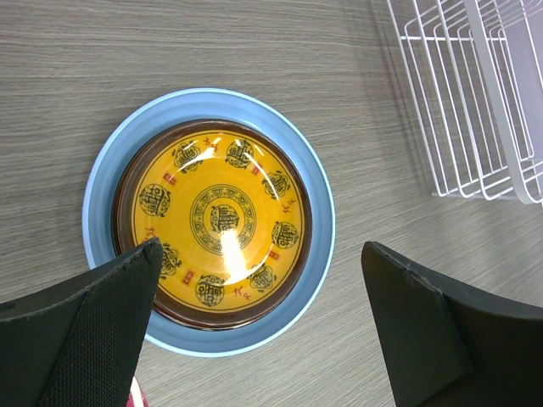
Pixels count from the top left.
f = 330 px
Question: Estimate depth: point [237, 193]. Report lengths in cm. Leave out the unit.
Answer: 26.5

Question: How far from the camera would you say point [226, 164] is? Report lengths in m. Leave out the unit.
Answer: 0.263

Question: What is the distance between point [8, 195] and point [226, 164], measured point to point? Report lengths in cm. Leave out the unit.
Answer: 14.2

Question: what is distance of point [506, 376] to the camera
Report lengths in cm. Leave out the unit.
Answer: 6.4

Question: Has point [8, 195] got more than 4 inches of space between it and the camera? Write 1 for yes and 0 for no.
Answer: 1

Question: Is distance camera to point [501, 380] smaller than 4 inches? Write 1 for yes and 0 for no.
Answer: 1

